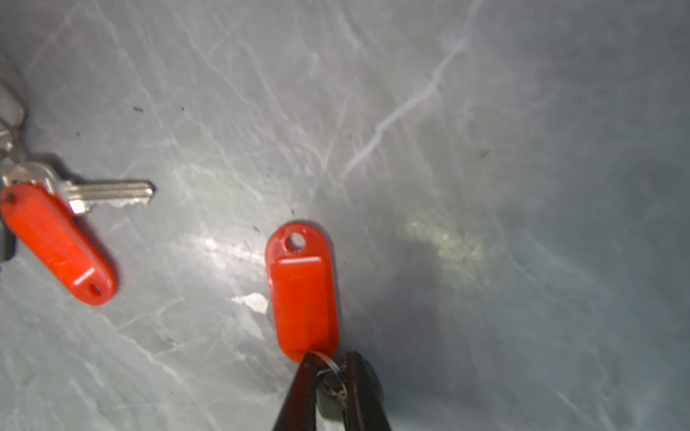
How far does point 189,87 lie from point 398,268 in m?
0.086

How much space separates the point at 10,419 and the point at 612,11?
0.267m

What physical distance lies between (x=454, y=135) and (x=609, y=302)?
0.068m

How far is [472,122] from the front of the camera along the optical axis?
79 millimetres

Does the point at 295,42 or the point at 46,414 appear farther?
the point at 46,414

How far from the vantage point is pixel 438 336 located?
0.309 feet

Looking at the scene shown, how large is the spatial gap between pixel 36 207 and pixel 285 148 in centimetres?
9.2

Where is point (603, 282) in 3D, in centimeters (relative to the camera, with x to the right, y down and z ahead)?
(7.8, 1.9, 8.7)

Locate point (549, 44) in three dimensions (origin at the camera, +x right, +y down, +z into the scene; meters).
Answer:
(0.054, -0.043, 0.074)

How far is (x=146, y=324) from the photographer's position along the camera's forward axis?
10.2 cm

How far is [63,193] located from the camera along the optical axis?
3.59 inches

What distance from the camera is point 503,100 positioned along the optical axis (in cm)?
7.7

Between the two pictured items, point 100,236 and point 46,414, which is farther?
point 46,414

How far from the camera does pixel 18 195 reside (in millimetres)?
88

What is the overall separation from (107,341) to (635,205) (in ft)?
0.614

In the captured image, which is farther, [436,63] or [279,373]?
[279,373]

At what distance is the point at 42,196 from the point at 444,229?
0.138m

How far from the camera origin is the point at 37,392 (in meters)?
0.114

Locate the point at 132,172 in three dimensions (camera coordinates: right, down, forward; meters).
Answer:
(-0.073, -0.014, 0.089)

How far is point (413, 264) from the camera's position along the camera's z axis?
0.089 metres

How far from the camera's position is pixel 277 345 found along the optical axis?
100mm
